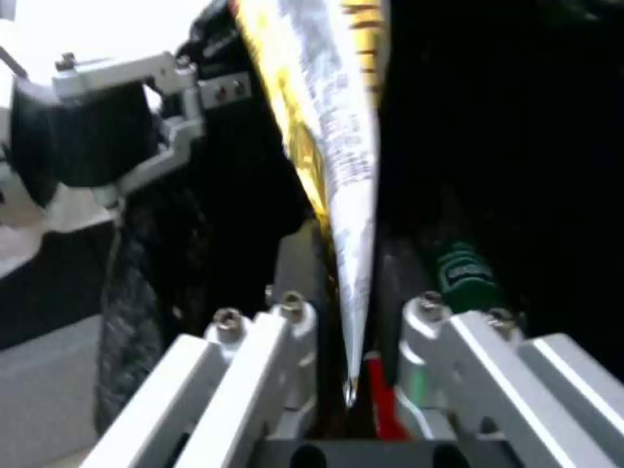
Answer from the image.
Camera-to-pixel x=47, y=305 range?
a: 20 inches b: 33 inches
a
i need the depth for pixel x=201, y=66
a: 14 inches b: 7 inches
b
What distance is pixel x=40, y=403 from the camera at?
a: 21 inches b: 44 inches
a
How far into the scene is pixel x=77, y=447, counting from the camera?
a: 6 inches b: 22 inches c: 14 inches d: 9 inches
b
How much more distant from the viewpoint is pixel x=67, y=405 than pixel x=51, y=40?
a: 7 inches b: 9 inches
a
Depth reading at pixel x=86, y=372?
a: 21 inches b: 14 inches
a
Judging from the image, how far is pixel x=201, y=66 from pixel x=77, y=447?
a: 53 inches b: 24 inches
b
